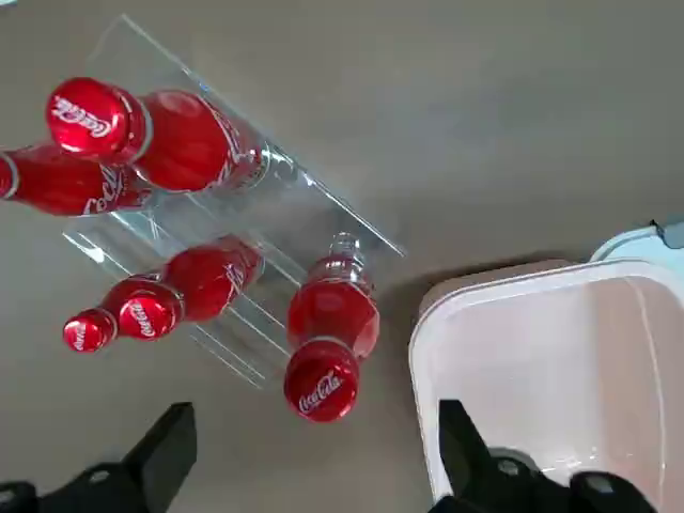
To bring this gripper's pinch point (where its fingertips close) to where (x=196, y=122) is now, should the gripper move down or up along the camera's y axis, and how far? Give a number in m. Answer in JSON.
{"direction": "up", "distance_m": 0.119}

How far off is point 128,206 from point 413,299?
31.0 centimetres

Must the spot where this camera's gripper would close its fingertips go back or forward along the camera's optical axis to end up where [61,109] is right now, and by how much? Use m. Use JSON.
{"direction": "back", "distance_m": 0.018}

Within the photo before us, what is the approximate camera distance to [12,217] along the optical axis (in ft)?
1.600

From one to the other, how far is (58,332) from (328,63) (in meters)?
0.460

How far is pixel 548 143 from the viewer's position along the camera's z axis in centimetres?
44.4

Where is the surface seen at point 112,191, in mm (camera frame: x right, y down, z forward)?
(-167, -48, 297)

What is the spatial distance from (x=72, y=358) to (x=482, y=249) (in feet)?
1.708

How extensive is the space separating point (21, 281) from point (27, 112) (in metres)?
0.200

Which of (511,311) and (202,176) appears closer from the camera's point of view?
(202,176)

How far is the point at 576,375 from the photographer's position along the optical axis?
1.594ft

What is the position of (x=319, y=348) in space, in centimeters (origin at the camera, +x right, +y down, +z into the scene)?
(-0.9, 3.5, 16.1)

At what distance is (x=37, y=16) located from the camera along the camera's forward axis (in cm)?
44.4

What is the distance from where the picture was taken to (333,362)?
6.12 inches

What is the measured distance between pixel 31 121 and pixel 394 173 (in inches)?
16.32

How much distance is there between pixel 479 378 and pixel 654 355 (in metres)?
0.177

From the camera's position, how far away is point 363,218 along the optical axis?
0.468 metres

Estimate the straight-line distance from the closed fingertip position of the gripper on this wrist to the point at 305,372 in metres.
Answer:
0.013

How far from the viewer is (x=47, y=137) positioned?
46.7 centimetres

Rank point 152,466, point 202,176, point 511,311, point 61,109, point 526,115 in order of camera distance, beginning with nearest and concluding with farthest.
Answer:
point 152,466, point 61,109, point 202,176, point 526,115, point 511,311

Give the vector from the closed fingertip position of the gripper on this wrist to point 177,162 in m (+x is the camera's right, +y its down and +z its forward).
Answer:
(-0.068, -0.099, 0.036)

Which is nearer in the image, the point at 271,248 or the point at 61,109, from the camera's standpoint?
the point at 61,109

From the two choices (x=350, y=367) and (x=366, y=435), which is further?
(x=366, y=435)

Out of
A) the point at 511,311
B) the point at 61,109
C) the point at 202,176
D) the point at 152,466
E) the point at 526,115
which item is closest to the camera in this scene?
the point at 152,466

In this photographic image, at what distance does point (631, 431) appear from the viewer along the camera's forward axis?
17.69 inches

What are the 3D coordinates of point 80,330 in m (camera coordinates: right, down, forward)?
(-0.180, 0.050, 0.281)

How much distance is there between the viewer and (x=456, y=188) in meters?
0.458
